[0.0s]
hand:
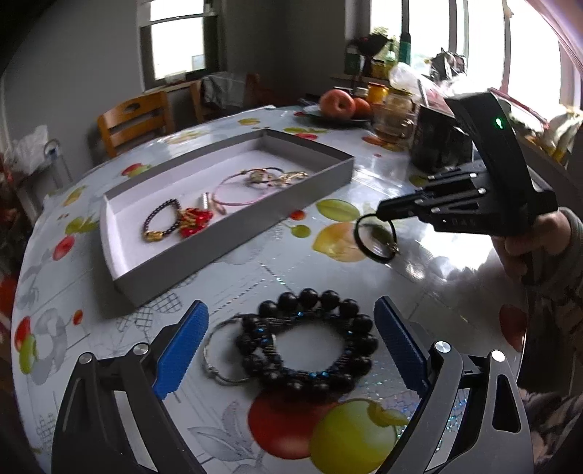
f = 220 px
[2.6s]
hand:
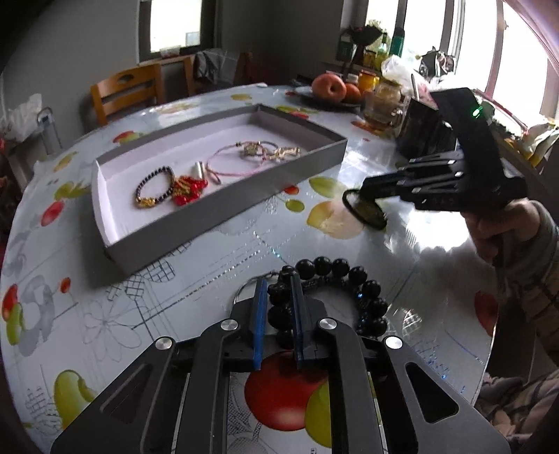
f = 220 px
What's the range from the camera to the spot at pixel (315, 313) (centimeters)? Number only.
8.8

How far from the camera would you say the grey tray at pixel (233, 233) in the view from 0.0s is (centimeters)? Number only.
18.8

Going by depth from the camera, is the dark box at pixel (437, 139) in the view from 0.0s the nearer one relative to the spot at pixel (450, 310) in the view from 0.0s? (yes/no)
No

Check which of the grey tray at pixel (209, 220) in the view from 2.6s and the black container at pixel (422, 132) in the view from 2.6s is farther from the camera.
black container

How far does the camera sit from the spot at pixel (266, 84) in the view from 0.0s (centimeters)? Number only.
127.4

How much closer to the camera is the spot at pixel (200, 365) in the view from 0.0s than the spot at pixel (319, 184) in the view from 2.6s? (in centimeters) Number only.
12.0

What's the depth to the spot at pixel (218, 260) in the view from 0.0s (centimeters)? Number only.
19.2

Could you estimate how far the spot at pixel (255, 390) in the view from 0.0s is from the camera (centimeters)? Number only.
11.4

